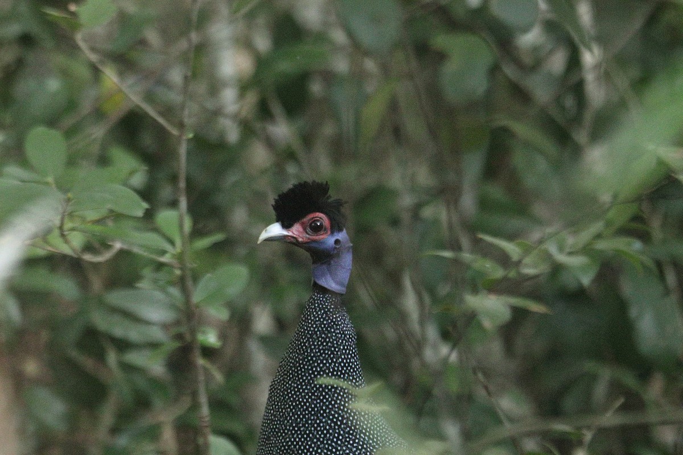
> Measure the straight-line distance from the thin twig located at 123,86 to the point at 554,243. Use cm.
40.7
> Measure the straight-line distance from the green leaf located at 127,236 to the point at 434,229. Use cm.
50.0
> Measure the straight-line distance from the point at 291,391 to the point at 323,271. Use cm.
10.1
